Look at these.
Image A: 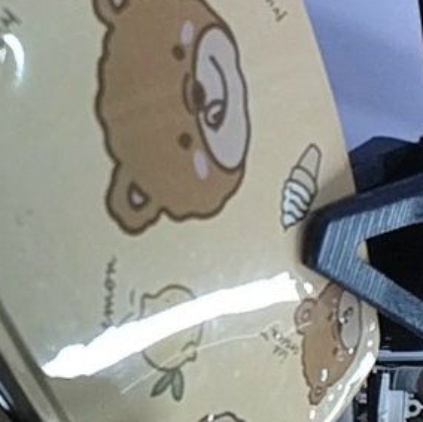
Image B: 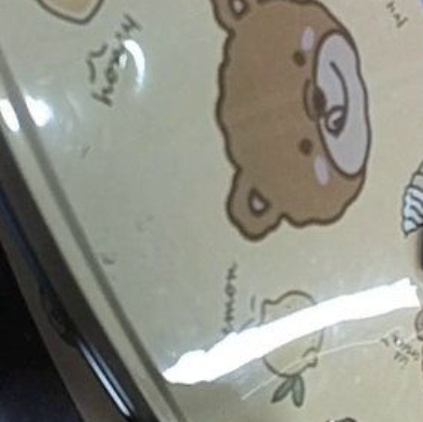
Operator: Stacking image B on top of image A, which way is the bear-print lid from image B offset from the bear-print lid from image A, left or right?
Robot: right
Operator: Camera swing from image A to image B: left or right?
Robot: left
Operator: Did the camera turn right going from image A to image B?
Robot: no
